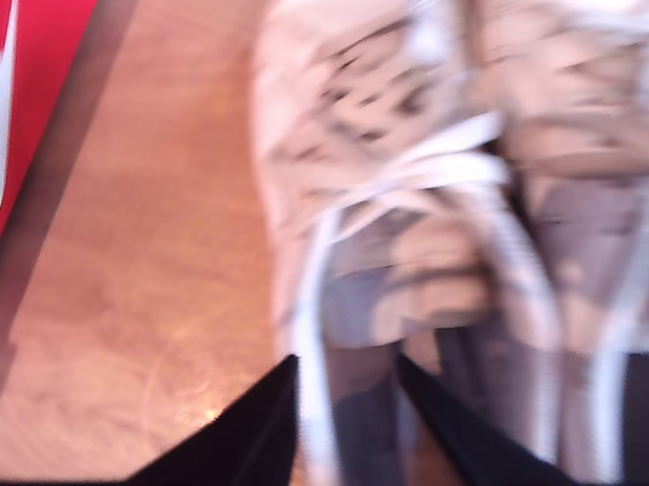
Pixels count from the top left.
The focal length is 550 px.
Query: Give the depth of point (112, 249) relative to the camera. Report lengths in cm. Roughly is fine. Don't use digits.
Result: twenty-eight centimetres
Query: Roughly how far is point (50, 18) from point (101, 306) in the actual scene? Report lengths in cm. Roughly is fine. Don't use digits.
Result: fourteen centimetres
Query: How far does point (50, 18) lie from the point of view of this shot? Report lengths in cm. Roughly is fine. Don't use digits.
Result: twenty-six centimetres
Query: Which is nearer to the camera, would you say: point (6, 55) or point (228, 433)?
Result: point (228, 433)
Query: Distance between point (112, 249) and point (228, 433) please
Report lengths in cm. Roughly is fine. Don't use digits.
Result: twenty-one centimetres
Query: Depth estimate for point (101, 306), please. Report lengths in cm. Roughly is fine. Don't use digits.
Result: twenty-seven centimetres
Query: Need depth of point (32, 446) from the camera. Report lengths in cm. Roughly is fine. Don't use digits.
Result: twenty-six centimetres
